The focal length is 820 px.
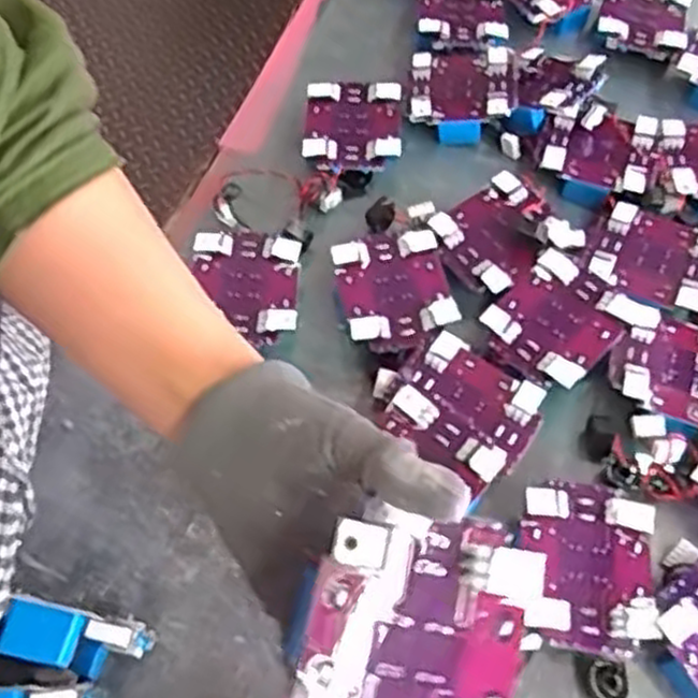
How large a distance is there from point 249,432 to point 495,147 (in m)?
0.469

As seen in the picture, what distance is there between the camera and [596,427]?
0.589 meters

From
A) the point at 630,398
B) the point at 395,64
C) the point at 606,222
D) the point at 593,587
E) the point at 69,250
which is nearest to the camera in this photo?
the point at 69,250

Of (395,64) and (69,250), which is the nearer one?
(69,250)

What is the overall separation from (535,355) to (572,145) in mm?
216

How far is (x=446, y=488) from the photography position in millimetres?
303

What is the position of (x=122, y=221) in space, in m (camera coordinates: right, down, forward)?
(-0.107, -0.060, 0.383)

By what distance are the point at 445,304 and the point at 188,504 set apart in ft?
0.771

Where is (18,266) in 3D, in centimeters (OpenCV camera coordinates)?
(-15.0, -3.7, 36.8)

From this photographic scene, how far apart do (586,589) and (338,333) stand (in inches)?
9.86

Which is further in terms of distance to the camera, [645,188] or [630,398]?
[645,188]

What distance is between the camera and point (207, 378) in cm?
36.8

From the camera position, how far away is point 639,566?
52.6 cm

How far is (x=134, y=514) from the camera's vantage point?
1.860 feet

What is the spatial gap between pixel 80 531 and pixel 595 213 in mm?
471

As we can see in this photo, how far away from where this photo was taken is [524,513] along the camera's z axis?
0.542 metres

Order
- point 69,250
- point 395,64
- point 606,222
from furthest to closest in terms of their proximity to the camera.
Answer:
1. point 395,64
2. point 606,222
3. point 69,250

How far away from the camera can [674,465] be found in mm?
565

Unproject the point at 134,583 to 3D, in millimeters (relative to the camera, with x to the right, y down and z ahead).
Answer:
(-140, 152, 546)

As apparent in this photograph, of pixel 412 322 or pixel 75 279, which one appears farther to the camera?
pixel 412 322

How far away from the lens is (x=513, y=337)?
0.611 metres

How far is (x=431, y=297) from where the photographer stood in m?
0.627

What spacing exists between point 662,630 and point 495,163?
40.5 centimetres
